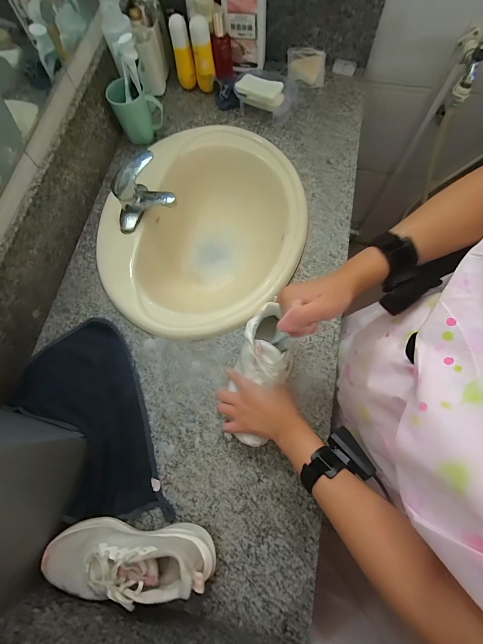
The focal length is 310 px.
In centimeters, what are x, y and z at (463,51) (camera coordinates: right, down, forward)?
(51.9, -63.2, 71.9)

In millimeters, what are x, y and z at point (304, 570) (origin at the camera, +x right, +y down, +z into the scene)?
(98, 386, 479)

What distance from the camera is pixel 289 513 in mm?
504

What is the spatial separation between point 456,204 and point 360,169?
876 mm

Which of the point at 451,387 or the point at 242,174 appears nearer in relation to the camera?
the point at 451,387

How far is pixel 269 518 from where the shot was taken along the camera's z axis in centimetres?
50.4

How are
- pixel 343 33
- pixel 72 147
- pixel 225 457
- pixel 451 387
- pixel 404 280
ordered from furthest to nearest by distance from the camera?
pixel 343 33, pixel 72 147, pixel 225 457, pixel 404 280, pixel 451 387

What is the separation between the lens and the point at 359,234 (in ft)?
4.488

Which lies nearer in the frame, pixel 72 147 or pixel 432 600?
pixel 432 600

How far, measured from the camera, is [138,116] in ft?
2.275

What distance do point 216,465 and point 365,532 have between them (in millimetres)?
276

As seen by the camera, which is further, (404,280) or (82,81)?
(82,81)

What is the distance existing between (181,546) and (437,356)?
1.403ft

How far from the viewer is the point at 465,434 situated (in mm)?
227

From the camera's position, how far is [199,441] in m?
0.548

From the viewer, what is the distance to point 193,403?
22.45 inches

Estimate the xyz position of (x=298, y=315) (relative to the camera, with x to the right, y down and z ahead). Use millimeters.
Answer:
(64, -7, 347)

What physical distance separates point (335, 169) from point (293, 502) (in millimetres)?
696

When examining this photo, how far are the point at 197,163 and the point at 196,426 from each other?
0.615 metres

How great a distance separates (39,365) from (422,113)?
1180 mm

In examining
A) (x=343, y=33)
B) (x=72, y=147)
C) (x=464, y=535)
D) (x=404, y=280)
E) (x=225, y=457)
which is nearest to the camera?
(x=464, y=535)

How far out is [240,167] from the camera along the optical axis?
2.450 feet

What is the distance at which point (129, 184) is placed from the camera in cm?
62.8
